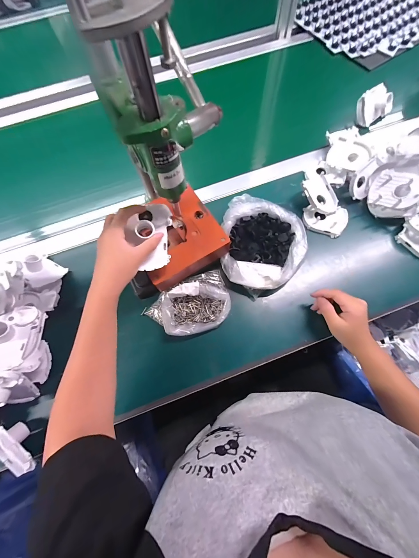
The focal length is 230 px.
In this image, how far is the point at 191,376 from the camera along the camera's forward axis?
1.388 feet

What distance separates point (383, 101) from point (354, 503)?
73.8 centimetres

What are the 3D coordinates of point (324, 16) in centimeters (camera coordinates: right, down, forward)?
(33.9, -77.7, 67.8)

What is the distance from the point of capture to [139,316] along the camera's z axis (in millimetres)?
428

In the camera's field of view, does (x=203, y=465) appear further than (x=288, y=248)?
No

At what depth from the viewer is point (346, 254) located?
0.453 meters

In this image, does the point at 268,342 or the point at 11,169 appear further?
the point at 11,169

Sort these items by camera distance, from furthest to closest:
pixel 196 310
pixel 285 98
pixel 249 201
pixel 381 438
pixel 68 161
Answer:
pixel 68 161, pixel 285 98, pixel 249 201, pixel 196 310, pixel 381 438

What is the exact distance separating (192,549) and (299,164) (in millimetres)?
641

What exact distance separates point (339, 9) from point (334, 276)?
0.837m

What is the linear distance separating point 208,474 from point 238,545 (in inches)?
2.25

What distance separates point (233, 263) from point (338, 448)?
28.6 centimetres

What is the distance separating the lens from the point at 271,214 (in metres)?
0.469

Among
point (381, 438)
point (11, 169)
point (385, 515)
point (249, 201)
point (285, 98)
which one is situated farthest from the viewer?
point (11, 169)

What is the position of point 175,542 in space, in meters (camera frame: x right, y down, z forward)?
(-0.027, 0.211, 0.182)

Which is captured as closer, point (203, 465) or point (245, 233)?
point (203, 465)

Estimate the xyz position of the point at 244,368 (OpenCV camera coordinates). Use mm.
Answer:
(65, 166, 427)

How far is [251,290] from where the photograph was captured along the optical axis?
42.1 cm

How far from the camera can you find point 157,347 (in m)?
0.427

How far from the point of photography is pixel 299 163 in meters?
0.539

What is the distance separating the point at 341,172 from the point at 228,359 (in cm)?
45.7

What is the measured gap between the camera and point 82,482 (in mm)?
219

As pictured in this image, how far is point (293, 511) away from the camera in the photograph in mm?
203
